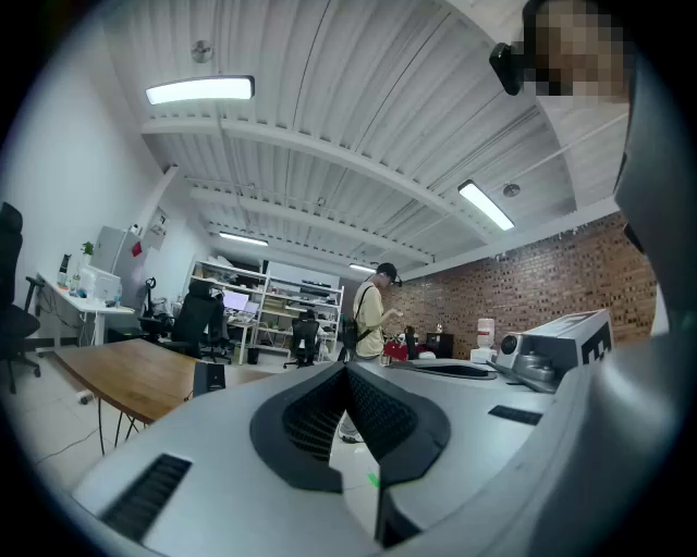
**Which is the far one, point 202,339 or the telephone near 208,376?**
Point 202,339

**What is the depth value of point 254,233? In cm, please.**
395 centimetres

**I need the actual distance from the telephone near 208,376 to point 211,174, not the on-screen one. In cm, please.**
316 centimetres

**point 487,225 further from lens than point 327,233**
No

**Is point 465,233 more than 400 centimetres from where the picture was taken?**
No

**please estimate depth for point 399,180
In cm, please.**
180 centimetres

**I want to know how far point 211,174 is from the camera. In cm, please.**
202 centimetres

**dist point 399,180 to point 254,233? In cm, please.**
377 centimetres

